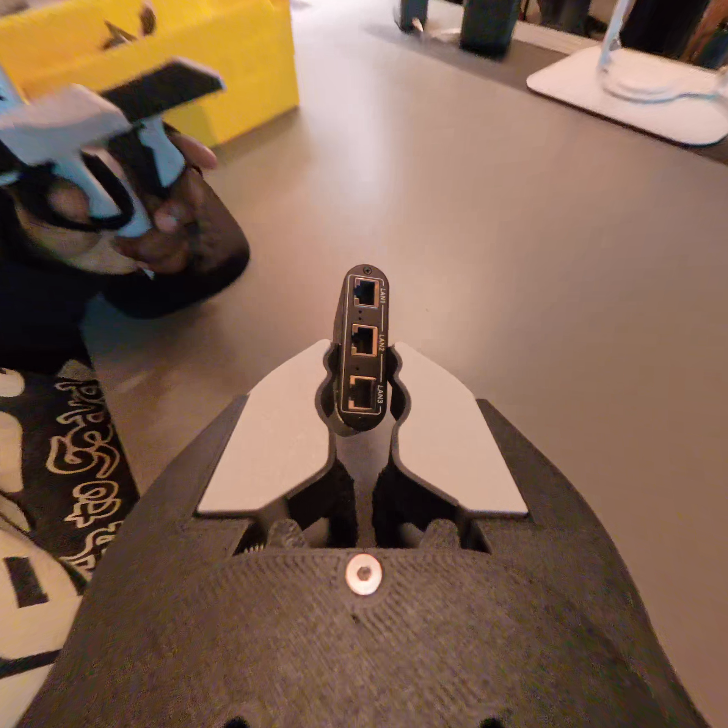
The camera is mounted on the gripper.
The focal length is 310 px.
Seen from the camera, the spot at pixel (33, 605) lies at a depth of 131 mm.
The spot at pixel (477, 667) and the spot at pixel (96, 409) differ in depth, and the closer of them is the spot at pixel (477, 667).
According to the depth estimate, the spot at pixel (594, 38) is 1863 mm from the camera.
